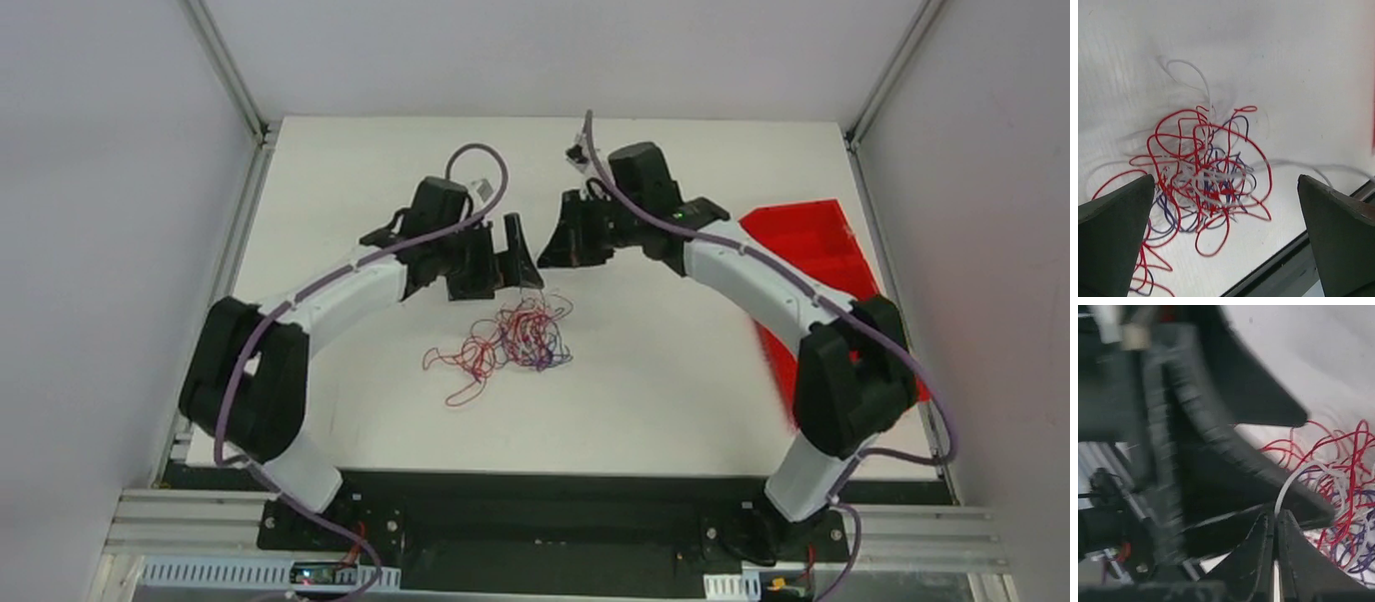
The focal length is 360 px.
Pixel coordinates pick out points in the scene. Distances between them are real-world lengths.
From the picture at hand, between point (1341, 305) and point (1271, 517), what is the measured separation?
0.243 metres

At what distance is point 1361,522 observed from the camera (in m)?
0.292

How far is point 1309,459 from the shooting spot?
0.328m

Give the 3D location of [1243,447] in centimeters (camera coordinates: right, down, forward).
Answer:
(0.7, -0.2, 13.9)

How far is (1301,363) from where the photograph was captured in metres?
0.334

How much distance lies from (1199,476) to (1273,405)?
11.2 centimetres

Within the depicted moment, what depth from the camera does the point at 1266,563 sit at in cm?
8.9

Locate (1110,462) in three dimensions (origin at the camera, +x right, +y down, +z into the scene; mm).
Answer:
(-177, 14, 591)

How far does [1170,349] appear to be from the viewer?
0.356 ft

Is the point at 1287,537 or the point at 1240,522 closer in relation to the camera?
the point at 1287,537

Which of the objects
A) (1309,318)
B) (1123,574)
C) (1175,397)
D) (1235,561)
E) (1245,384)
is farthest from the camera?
(1123,574)

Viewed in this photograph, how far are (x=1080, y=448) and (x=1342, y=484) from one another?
1.660ft

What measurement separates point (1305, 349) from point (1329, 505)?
202 mm

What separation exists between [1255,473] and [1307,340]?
0.720ft

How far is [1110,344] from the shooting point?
14.2 cm

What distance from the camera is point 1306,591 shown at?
0.067 m

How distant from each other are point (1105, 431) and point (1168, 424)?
0.192ft

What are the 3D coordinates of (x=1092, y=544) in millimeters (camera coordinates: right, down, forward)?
(-178, 124, 508)

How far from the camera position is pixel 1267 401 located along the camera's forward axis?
0.244 meters

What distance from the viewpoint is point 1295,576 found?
78 millimetres

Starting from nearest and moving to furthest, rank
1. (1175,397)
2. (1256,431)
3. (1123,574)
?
(1175,397), (1256,431), (1123,574)

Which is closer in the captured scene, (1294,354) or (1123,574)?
(1294,354)

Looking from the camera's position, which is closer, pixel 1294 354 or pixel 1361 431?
pixel 1361 431
